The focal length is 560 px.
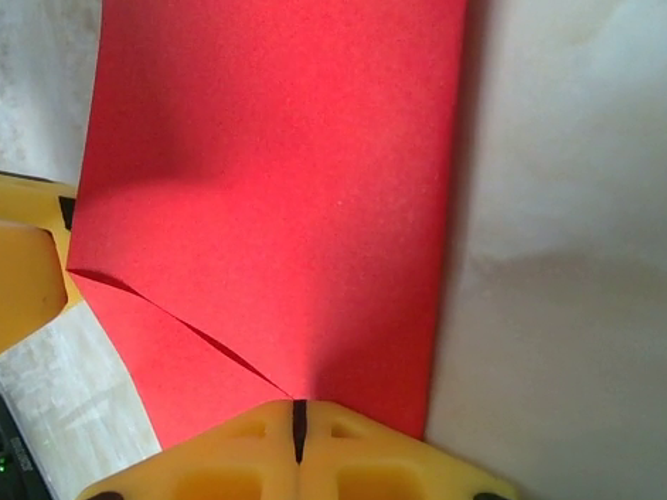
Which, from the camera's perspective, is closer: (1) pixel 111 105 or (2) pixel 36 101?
(1) pixel 111 105

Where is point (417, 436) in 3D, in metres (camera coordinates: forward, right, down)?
(0.079, 0.011, 0.026)

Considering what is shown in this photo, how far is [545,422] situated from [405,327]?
0.02 metres

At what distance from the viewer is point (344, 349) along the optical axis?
0.277ft

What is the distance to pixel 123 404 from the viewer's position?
18.6cm

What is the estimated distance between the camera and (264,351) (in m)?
0.10

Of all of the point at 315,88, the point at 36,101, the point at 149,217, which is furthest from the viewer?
the point at 36,101

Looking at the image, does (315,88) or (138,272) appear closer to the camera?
(315,88)

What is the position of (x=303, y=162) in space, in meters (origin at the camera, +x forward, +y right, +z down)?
(0.081, -0.004, -0.013)

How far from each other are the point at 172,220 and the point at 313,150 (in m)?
0.05

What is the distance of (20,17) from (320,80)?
0.530 ft

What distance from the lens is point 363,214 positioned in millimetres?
75

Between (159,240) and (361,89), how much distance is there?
0.07 meters

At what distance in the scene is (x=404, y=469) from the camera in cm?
7.2

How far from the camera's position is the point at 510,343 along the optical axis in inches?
2.53

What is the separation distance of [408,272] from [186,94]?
0.06m

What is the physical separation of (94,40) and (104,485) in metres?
0.11

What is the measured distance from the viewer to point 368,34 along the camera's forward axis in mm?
67

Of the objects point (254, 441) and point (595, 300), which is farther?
point (254, 441)

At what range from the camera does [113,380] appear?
18.9 centimetres

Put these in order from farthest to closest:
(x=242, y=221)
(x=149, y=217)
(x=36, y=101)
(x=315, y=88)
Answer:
1. (x=36, y=101)
2. (x=149, y=217)
3. (x=242, y=221)
4. (x=315, y=88)

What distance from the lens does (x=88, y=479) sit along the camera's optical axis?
259 mm

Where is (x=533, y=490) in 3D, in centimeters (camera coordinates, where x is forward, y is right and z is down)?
(6.7, 2.3, 2.8)
